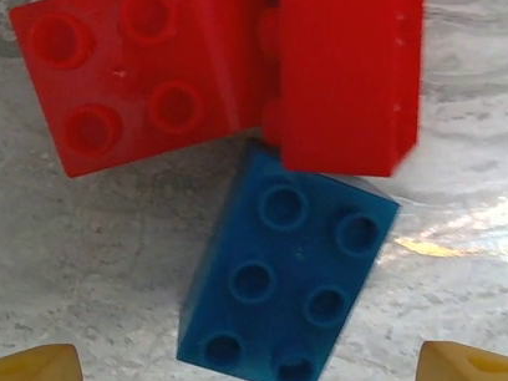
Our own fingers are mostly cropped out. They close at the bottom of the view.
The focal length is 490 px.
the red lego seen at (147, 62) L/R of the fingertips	left
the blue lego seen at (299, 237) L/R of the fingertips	right
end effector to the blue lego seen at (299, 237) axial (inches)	0.6
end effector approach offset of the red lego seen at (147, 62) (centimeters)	1.9
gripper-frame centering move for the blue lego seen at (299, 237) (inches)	right by 0.4; up by 0.8
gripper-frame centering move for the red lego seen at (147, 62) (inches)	left by 0.7; up by 2.1
